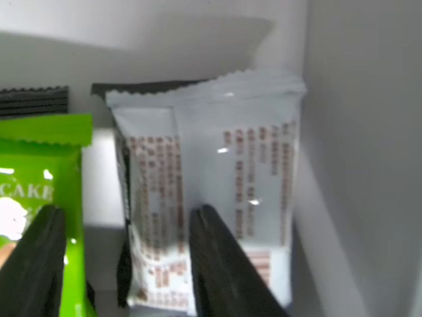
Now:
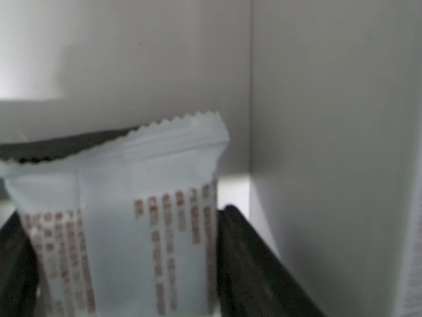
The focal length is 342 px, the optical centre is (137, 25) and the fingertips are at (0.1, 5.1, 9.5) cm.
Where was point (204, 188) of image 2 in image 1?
[284, 127]
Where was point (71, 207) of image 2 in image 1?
[170, 133]
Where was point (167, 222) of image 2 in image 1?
[250, 154]
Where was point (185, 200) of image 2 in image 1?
[267, 136]
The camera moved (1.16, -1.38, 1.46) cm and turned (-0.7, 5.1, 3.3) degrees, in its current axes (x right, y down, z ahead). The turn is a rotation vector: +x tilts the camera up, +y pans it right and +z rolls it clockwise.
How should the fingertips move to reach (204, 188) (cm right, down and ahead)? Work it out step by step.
Same point in image 1: (284, 127)
Lens distortion: small
Without the rotation = (284, 127) rotated by (0.7, -5.1, -3.3) degrees = (254, 112)
Parallax in y = 112 - 188 = -76 px
Pixels from centre = 112 - 25 = 87 px
Depth = (focal length · move down - pixels from centre · move ahead) / parallax = (342 · (-1.38) - 87 · 1.46) / (-76) = (-471.96 - 127.02) / (-76) = -598.98 / (-76) = 7.9 cm
Right of the camera ≈ 1.5 cm
Down from the camera ≈ 3.5 cm
From the fingertips = (right, down, depth) - fingertips = (1.5, 3.5, 7.9) - (0.1, 5.1, 9.5) = (1.4, -1.6, -1.6) cm
Is that point where the fingertips would close? no
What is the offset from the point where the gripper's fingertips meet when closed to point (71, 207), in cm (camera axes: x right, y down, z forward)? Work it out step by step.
Same point in image 1: (170, 133)
Lens distortion: small
Without the rotation = (170, 133) rotated by (0.7, -5.1, -3.3) degrees = (145, 127)
Parallax in y = 127 - 207 = -80 px
Pixels from centre = 127 - 25 = 102 px
Depth = (focal length · move down - pixels from centre · move ahead) / parallax = (342 · (-1.38) - 102 · 1.46) / (-80) = (-471.96 - 148.92) / (-80) = -620.88 / (-80) = 7.8 cm
Right of the camera ≈ -1.5 cm
Down from the camera ≈ 3.8 cm
From the fingertips = (right, down, depth) - fingertips = (-1.5, 3.8, 7.8) - (0.1, 5.1, 9.5) = (-1.6, -1.3, -1.7) cm
Is that point where the fingertips would close? no
